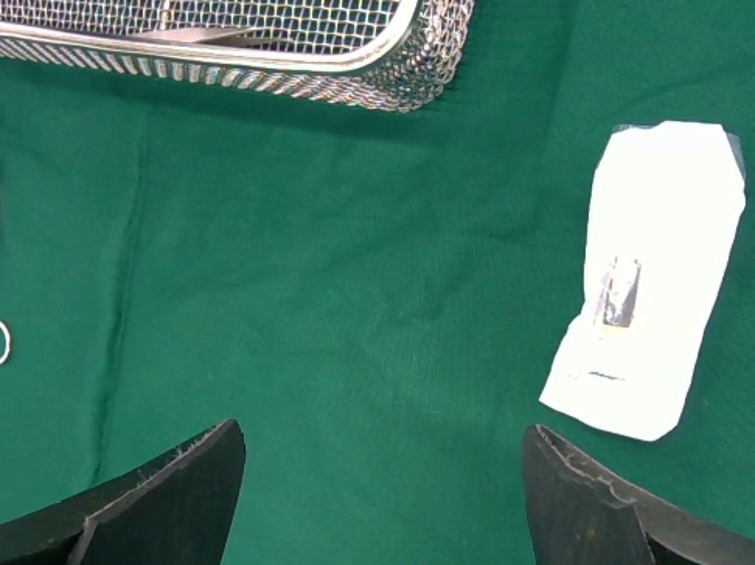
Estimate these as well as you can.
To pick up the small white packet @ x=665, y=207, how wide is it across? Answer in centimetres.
4.8 centimetres

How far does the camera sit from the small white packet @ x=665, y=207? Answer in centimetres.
22.4 centimetres

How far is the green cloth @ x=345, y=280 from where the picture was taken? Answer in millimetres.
285 millimetres

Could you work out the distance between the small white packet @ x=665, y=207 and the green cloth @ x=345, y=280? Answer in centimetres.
14.0 centimetres

